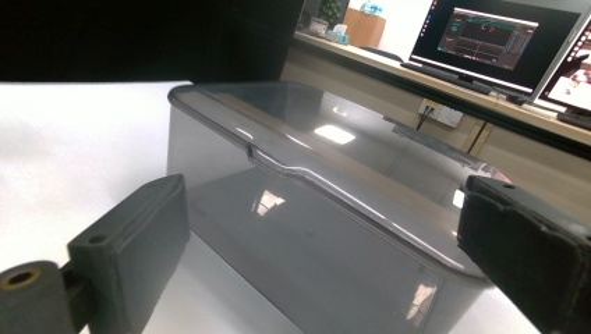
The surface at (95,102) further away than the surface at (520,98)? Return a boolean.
False
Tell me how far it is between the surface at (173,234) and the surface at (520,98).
~171.2 centimetres
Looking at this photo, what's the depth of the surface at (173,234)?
~8.3 centimetres
